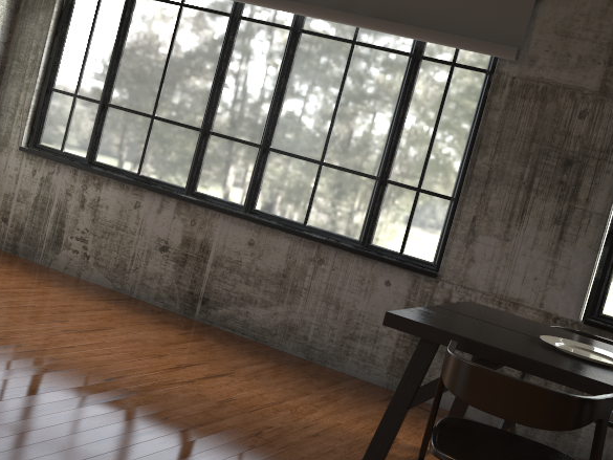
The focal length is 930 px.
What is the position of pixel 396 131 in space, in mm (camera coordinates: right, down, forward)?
(733, -799, 7512)

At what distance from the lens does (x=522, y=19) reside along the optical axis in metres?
7.00

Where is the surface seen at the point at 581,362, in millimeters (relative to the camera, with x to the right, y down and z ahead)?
(1338, 644, 4443)

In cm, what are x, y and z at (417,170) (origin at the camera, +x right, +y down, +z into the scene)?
(90, -48, 745)

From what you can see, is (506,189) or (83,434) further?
(506,189)

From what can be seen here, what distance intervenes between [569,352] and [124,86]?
5.39m

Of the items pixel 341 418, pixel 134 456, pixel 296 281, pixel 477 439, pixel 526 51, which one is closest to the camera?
pixel 477 439

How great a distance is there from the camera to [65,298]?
766cm

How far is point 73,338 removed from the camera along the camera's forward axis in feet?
21.2

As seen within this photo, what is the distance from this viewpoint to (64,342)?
631 cm

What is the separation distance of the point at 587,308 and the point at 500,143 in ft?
4.66

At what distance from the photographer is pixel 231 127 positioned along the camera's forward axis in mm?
8175

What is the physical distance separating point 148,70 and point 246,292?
227 cm

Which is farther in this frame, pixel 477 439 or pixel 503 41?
pixel 503 41

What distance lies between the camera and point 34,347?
5996 mm

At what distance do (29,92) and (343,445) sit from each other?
5.13m

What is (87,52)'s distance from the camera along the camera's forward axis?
8.83 m

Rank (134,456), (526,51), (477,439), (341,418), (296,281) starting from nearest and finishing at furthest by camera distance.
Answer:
(477,439)
(134,456)
(341,418)
(526,51)
(296,281)

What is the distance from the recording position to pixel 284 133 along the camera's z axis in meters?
7.96

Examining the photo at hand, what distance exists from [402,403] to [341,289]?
316cm

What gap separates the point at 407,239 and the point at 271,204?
4.12ft

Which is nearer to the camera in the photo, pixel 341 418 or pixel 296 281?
pixel 341 418

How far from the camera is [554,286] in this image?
22.5 ft
